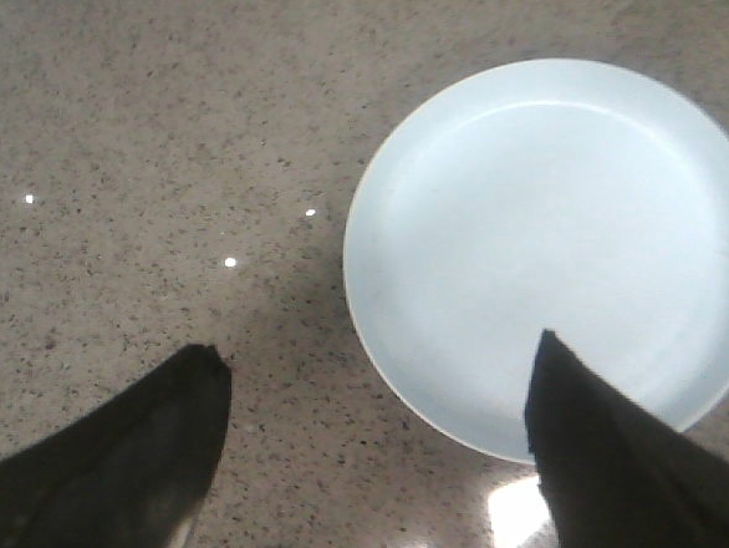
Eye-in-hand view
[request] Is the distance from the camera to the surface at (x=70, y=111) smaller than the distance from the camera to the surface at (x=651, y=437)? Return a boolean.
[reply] False
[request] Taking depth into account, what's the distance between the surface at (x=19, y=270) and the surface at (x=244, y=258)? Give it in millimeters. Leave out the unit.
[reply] 121
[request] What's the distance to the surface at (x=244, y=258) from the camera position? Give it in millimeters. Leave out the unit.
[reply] 308
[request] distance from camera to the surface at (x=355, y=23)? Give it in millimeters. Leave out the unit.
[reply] 323
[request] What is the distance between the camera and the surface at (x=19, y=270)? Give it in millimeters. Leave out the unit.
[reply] 325
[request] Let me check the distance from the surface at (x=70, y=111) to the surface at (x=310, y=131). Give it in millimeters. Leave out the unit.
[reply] 137
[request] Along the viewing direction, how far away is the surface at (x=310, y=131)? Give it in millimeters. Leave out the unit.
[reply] 316
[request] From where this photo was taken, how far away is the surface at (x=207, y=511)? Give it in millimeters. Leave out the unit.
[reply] 286
